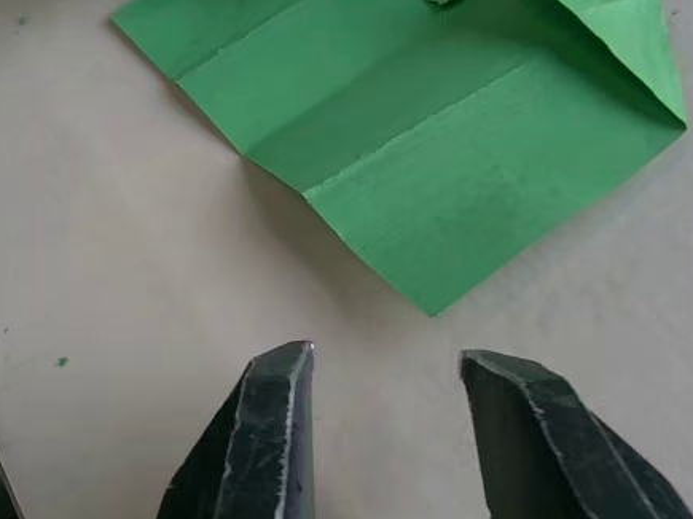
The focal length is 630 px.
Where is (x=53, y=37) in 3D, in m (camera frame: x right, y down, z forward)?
(-0.094, -0.071, 0.202)

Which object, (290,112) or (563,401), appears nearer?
(563,401)

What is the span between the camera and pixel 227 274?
6.09 inches

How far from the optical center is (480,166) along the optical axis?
14.9cm

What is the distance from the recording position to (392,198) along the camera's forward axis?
0.481 feet

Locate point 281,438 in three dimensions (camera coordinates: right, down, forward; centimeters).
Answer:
(-0.7, 2.0, 6.7)

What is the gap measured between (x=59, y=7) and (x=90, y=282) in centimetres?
10.7

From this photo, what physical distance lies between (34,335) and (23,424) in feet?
0.075

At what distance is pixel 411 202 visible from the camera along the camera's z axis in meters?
0.146

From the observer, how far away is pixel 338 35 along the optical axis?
0.186 meters

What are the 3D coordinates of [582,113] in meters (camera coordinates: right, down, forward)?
(0.058, -0.036, 0.154)

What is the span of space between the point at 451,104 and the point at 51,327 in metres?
0.114

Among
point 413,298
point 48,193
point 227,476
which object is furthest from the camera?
point 48,193

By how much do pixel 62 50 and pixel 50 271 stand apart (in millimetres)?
80

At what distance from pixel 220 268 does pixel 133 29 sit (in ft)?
0.303

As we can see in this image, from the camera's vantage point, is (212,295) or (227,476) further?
(212,295)

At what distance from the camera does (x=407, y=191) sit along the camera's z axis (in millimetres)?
147

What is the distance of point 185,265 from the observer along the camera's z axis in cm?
15.7

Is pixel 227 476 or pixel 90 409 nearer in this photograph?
pixel 227 476

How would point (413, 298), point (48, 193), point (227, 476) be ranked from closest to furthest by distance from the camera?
point (227, 476), point (413, 298), point (48, 193)

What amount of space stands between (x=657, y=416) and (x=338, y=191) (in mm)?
85

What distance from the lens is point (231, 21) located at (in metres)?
0.194

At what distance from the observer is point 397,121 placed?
15.9 cm
